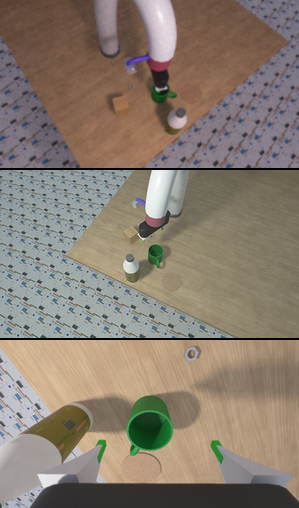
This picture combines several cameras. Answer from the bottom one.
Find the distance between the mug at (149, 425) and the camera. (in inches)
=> 11.8
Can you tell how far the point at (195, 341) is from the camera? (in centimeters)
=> 23.9
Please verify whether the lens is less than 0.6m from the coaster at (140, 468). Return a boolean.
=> True
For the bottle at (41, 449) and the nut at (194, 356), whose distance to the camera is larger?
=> nut
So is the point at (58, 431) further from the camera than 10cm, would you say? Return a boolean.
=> True
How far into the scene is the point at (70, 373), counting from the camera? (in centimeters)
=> 26.0
